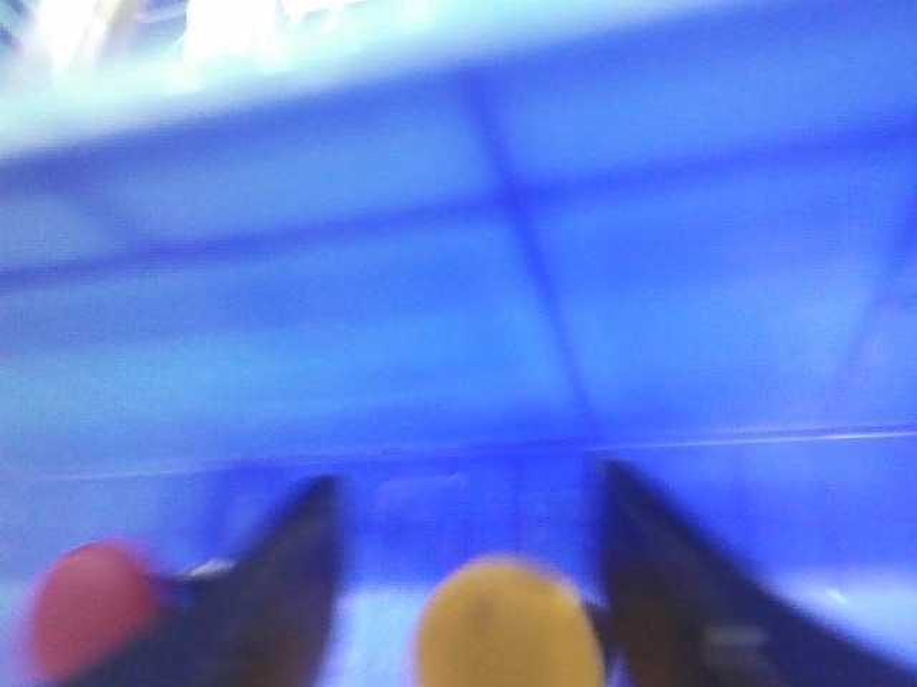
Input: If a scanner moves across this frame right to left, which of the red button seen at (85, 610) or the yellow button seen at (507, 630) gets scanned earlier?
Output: The yellow button
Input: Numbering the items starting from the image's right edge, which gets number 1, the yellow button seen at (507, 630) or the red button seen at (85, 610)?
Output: The yellow button
